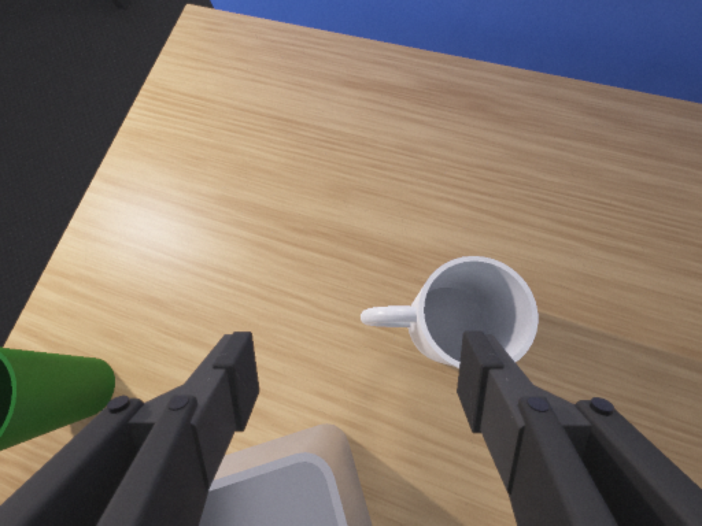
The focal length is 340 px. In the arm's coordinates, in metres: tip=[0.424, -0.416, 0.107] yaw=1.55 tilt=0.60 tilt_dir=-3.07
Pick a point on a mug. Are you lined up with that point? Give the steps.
Mug: at (465, 308)
Where the gripper would land if lowered straight down: (372, 353)
Offset right in the picture ≈ 0.078 m
Offset up in the picture ≈ 0.036 m
Picture right, in the arm's axes = (cos(yaw), sin(yaw)) = (cos(1.55), sin(1.55)) = (0.021, 1.000)
Picture up, in the arm's axes = (-sin(yaw), cos(yaw)) = (-1.000, 0.021)
Move = offset right × picture right + offset up × picture up = 0.078 × (0.021, 1.000) + 0.036 × (-1.000, 0.021) = (-0.034, 0.079) m
Target = tip + move = (0.424, -0.416) + (-0.034, 0.079) = (0.390, -0.337) m
Length of the move = √((-0.034)² + 0.079²) = 0.086 m
Lined up (within 0.02 m)? 0.086 ≥ 0.02, so no
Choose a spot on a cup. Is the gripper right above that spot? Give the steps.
Cup: at (48, 392)
Where the gripper would land if lowered straight down: (372, 353)
Offset right in the picture ≈ -0.222 m
Offset up in the picture ≈ -0.024 m
Picture right, in the arm's axes = (cos(yaw), sin(yaw)) = (cos(1.55), sin(1.55)) = (0.021, 1.000)
Picture up, in the arm's axes = (-sin(yaw), cos(yaw)) = (-1.000, 0.021)
Move = offset right × picture right + offset up × picture up = -0.222 × (0.021, 1.000) + (-0.024) × (-1.000, 0.021) = (0.019, -0.223) m
Target = tip + move = (0.424, -0.416) + (0.019, -0.223) = (0.443, -0.639) m
Length of the move = √(0.019² + (-0.223)²) = 0.224 m
Lined up (within 0.02 m)? 0.224 ≥ 0.02, so no
